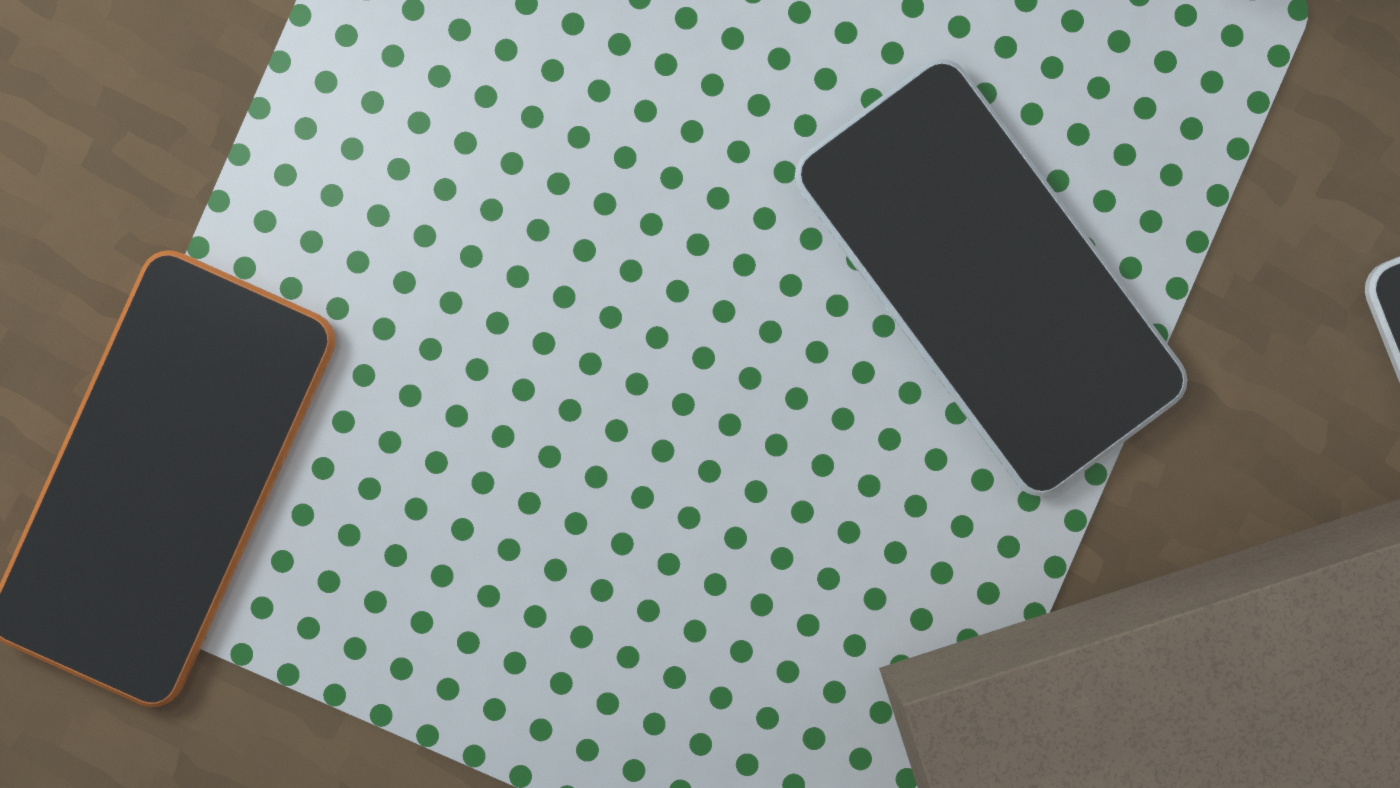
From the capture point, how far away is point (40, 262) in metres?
0.760

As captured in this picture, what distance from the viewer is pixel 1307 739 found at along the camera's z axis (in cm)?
66.8

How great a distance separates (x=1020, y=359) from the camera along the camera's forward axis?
75.0 centimetres

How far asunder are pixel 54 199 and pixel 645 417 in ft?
0.766

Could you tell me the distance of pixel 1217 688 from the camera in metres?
0.668

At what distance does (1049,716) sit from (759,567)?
135 mm

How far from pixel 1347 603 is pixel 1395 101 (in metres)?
0.205

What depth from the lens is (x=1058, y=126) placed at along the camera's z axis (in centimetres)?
75.9

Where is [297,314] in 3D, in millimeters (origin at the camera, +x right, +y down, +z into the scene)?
(-147, -29, 750)

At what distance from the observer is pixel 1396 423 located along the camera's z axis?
0.760 m

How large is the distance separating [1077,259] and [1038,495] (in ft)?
0.287

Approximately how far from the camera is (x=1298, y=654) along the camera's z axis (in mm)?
668

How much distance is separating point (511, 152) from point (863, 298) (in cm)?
14.1

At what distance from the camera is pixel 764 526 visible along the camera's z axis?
2.489ft

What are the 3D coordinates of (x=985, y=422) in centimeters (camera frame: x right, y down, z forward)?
(10.4, 1.0, 75.0)

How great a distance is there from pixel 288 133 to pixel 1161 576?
36.2cm

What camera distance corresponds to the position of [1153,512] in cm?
76.0

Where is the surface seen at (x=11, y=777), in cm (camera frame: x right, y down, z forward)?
(-25.5, 14.2, 76.0)
